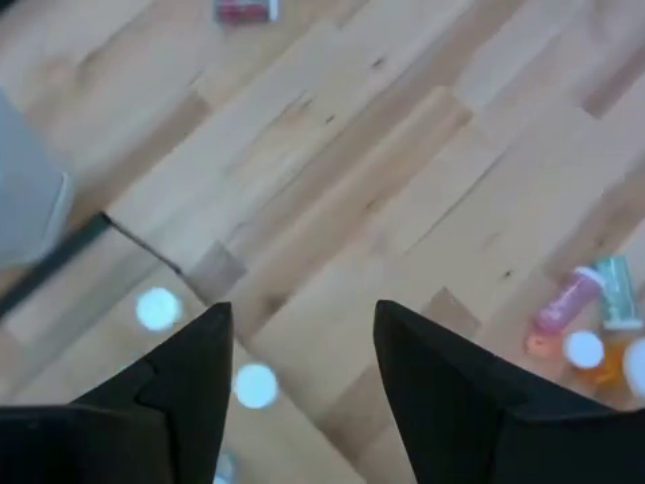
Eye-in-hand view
In which direction, left or right, would the small pink-bodied medicine bottle at (579, 291) travel across the frame if it were taken away from the middle?
right
Which side should I shove the small pink-bodied medicine bottle at (579, 291) from, left or right, so it slides out of the frame across the closer side edge?
left
